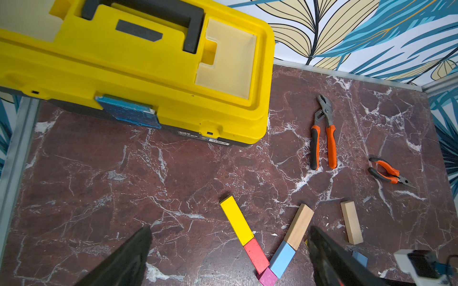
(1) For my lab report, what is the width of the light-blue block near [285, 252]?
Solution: 3.5 cm
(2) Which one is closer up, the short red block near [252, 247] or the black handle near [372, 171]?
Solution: the short red block
